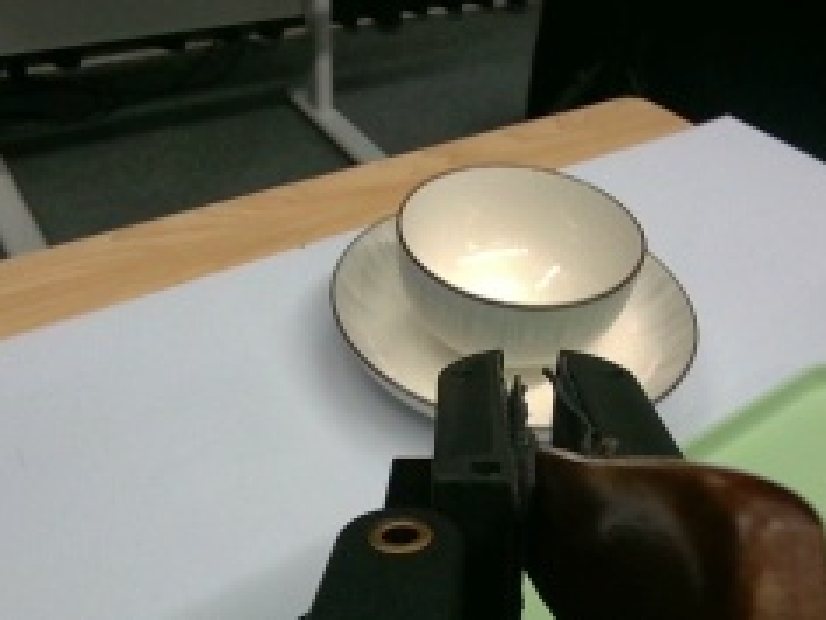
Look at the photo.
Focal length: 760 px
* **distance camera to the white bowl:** 395 mm
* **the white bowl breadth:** 111 mm
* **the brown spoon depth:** 59 mm
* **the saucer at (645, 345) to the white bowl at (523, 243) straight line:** 82 mm
